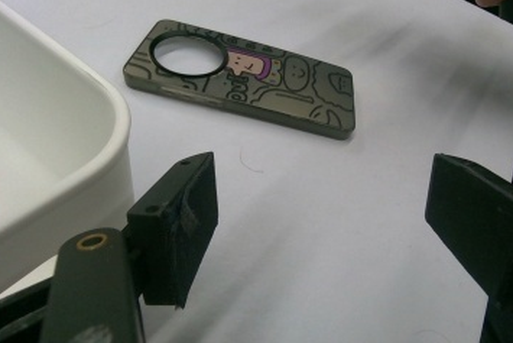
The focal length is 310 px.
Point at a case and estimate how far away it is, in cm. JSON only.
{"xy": [244, 74], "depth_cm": 23.4}
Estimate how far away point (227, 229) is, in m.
0.170
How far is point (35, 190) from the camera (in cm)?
15.5
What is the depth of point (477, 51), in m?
0.383
